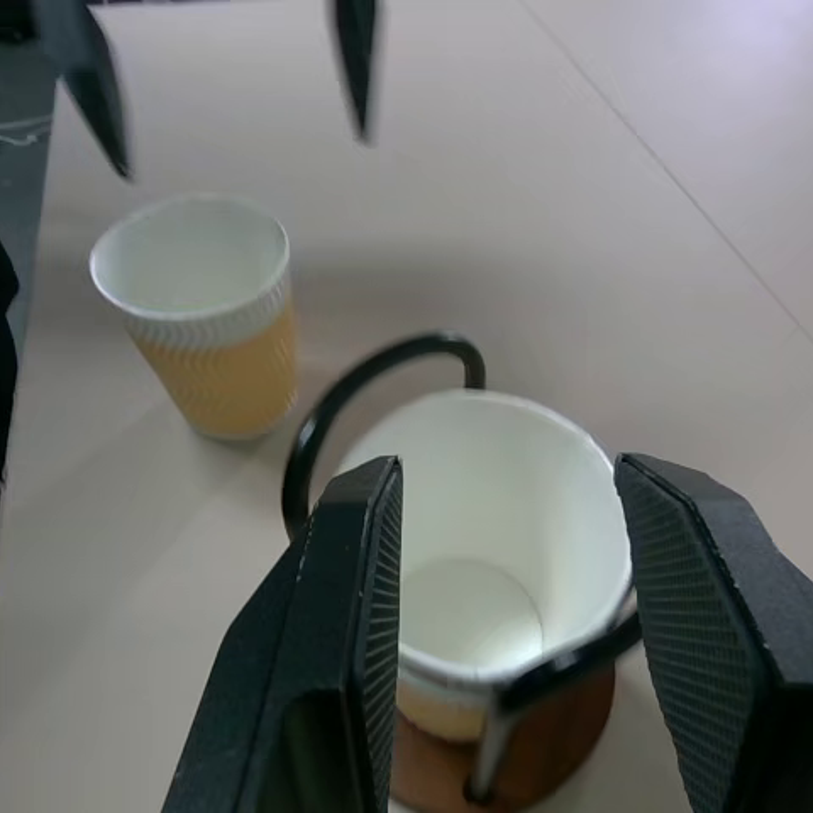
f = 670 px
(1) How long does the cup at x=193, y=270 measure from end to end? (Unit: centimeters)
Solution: 9.9 centimeters
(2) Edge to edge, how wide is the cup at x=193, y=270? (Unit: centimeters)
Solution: 6.5 centimeters
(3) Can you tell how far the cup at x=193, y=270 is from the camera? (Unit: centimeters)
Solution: 26.9 centimeters
